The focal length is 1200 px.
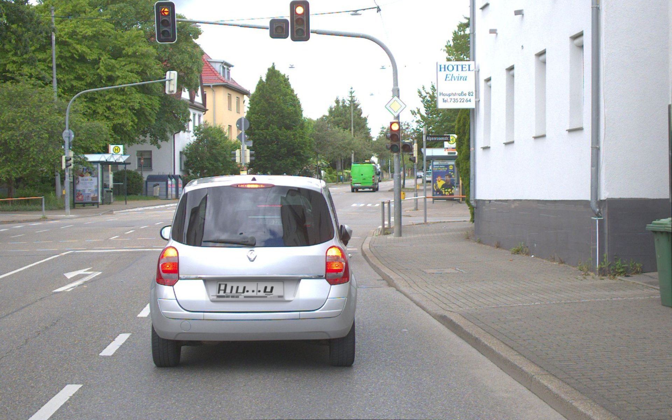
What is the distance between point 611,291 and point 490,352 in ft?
16.1

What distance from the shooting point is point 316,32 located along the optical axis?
1213 inches

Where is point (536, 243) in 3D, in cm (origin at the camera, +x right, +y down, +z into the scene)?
(362, 67, 2140)

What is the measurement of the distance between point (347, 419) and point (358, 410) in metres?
0.45

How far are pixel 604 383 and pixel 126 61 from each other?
6583 centimetres

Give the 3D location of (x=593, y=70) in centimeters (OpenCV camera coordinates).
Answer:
(396, -205, 1828)

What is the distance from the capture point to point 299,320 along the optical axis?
9.08 meters

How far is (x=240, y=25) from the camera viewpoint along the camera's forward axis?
102 feet

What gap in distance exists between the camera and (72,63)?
70.9 metres

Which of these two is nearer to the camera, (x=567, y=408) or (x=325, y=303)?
(x=567, y=408)

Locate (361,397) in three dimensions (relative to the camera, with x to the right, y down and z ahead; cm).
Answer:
(20, 136, 858)

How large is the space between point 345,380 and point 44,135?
50653mm

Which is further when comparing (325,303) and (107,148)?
(107,148)

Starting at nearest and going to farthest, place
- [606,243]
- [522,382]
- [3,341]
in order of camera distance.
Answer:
[522,382]
[3,341]
[606,243]

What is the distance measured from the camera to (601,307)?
13.2 meters

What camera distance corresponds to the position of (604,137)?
16773 mm

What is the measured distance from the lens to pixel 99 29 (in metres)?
71.4

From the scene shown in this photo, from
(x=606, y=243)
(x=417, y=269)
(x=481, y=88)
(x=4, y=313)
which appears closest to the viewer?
(x=4, y=313)

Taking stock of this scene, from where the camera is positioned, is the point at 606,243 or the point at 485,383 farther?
the point at 606,243

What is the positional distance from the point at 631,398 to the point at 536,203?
13.6 m

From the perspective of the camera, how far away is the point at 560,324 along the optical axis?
38.3 feet

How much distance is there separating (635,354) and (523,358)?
2.96 ft

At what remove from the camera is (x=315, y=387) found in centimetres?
895
